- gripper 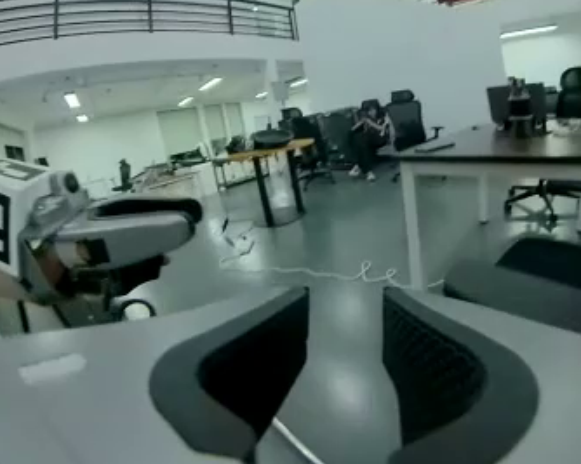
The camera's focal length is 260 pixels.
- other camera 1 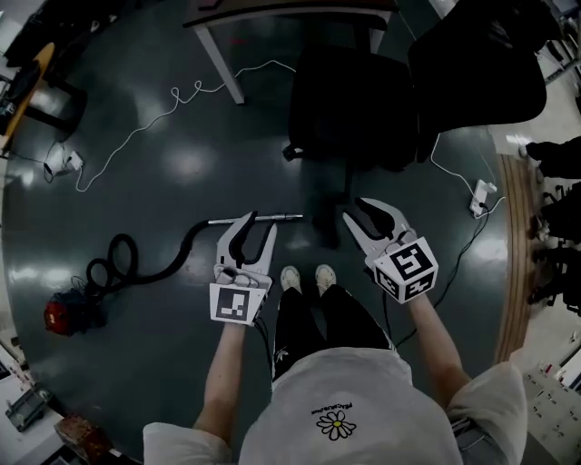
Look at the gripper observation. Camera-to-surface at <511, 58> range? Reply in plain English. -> Close to 10.0 ft.
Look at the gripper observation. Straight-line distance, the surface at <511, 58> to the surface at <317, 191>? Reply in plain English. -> approx 14.9 ft
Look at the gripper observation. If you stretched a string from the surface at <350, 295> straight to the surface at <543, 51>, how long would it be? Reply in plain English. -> Roughly 17.8 ft.
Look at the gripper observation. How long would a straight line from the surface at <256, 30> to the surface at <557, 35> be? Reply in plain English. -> Roughly 19.3 ft.
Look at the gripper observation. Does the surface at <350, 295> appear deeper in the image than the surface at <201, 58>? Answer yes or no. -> No.
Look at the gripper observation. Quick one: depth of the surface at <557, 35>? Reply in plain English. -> Close to 7.2 ft.
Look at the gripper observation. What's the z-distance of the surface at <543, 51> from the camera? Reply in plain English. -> It's roughly 8.3 ft from the lens.
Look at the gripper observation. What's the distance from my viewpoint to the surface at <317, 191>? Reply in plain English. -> It's roughly 10.8 ft from the lens.
